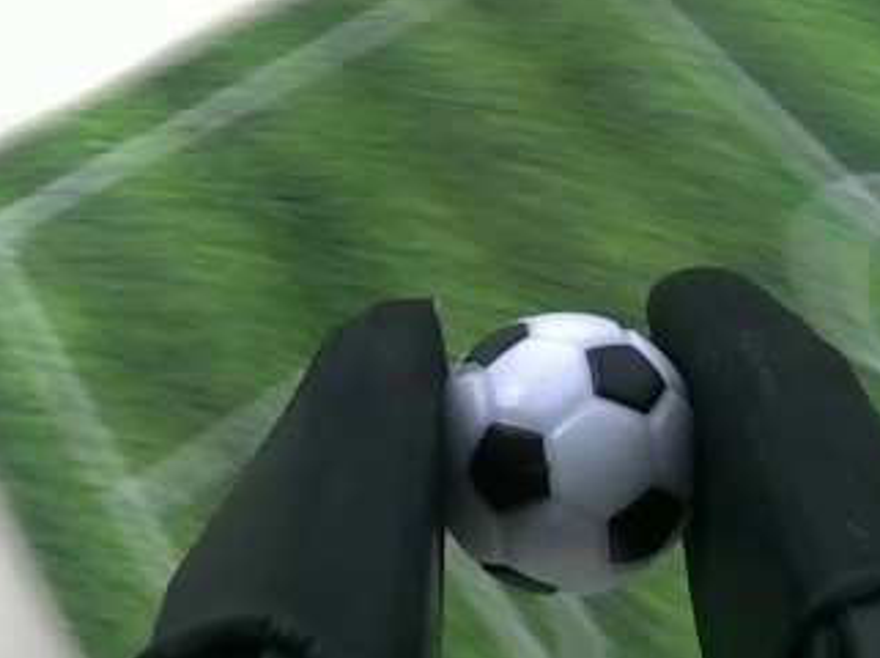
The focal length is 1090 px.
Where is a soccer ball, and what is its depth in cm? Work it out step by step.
Position in the image: (568, 448)
Edges: (570, 313), (570, 593)
Size in the image = 593 - 313 = 280 px
Physical size ≈ 2.2 cm
Distance from the camera = focal length × physical size / size in the image = 1090 × 2.2 / 280 = 8.6 cm
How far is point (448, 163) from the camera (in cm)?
16.1
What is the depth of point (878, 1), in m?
0.18
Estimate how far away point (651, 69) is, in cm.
17.1
